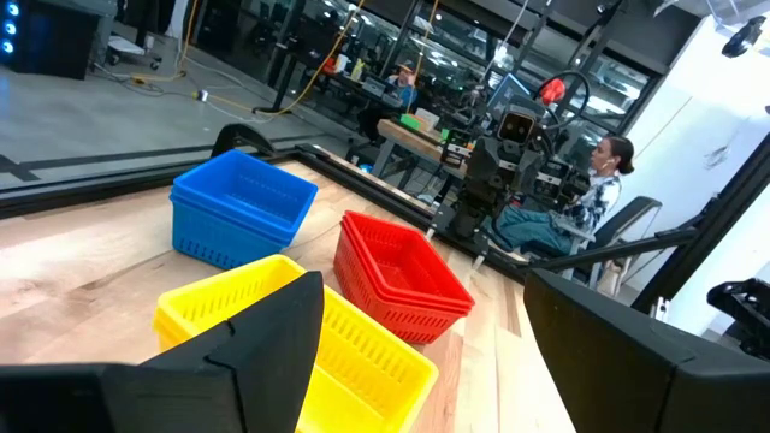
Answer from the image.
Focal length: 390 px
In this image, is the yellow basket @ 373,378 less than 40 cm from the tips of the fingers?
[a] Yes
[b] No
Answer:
[a]
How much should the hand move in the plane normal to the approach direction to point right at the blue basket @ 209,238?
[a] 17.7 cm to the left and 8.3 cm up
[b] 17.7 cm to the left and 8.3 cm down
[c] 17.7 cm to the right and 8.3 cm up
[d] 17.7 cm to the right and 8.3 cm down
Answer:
[b]
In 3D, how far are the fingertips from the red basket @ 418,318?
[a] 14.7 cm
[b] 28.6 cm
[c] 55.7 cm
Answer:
[b]
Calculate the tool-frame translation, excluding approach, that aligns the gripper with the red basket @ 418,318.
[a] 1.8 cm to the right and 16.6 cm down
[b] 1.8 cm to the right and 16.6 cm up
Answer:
[a]
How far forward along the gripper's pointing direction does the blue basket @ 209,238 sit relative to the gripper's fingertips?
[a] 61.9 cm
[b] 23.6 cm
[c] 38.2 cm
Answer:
[b]
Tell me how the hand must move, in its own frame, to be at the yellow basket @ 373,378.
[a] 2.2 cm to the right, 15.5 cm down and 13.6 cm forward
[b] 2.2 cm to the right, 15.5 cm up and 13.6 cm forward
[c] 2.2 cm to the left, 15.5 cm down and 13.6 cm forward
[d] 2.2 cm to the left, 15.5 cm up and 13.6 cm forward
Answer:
[c]
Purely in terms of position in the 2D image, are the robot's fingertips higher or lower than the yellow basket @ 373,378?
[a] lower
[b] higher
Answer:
[b]
